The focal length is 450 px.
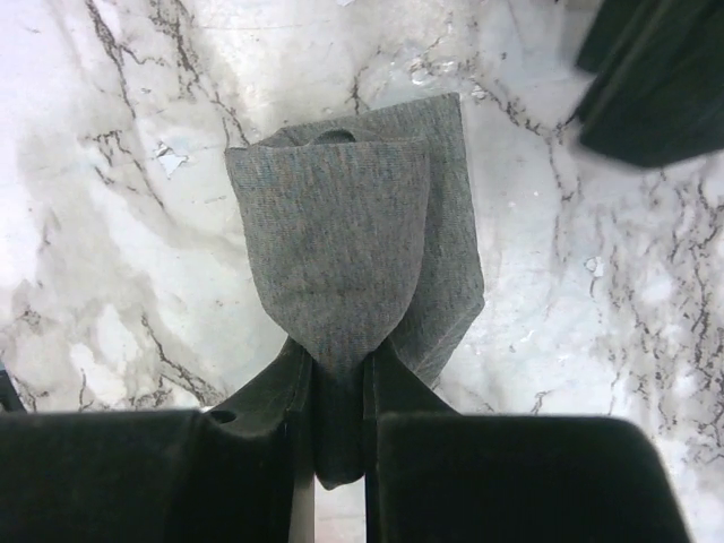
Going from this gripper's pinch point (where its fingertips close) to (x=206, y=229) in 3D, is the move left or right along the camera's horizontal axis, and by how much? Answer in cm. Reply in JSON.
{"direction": "left", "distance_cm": 4.6}

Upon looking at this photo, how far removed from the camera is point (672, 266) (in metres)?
0.143

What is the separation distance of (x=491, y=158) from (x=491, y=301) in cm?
4.7

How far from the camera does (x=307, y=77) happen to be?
5.04 inches

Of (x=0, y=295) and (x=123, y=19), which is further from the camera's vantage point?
(x=0, y=295)

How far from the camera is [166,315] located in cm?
15.6

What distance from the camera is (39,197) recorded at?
14.3 cm

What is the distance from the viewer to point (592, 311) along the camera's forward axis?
149mm

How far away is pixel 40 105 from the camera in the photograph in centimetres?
13.4

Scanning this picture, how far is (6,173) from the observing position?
0.463ft

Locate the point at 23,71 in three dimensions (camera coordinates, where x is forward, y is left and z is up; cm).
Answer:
(13.1, 10.2, 6.0)

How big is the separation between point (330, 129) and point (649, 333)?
12.6 cm

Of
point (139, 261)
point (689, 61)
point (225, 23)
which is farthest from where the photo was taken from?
point (139, 261)

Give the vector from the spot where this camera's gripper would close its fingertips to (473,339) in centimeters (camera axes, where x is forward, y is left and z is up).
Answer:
(0.5, -4.4, -0.3)

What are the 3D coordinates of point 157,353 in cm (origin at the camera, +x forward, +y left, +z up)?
(16.1, 7.6, -2.9)

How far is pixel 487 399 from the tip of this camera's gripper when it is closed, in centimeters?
5.9

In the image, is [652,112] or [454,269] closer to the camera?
[652,112]

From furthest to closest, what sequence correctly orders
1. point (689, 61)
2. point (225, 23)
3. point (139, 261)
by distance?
point (139, 261) → point (225, 23) → point (689, 61)

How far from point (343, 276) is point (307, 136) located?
5.0 cm

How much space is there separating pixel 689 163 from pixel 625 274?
38 mm

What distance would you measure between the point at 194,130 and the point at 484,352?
0.120 meters

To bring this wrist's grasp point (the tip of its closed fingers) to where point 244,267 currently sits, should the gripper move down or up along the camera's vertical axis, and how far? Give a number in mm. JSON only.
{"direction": "up", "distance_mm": 22}

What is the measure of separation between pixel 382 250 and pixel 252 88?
65mm

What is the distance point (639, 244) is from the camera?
14.1 cm

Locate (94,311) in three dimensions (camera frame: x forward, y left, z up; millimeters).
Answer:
(156, 96, -13)

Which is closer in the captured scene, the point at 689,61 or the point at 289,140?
the point at 689,61

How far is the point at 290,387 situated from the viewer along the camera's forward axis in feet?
0.295
